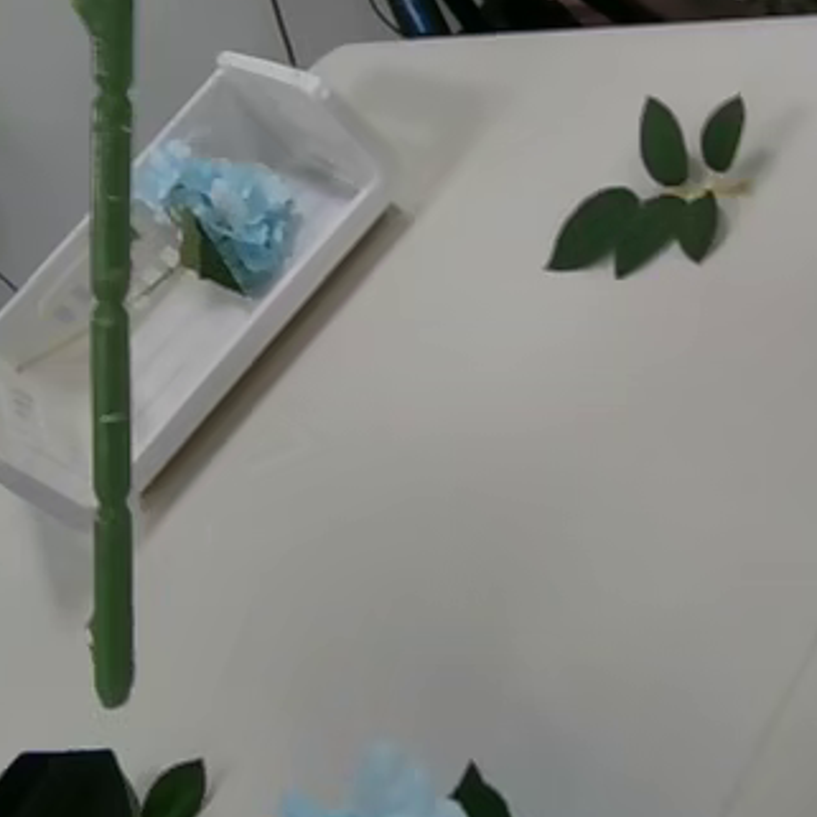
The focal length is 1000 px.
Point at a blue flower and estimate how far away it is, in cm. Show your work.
Location: (217, 202)
Edges: (187, 267), (238, 164)
Span in the image = √((238 - 187)² + (267 - 164)²) = 115 px
Real span ≈ 10.1 cm
Depth = focal length × real span / span in the image = 1000 × 10.1 / 115 = 87.8 cm
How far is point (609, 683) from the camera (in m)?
0.42
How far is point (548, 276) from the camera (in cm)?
62.4
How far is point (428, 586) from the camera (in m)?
0.52
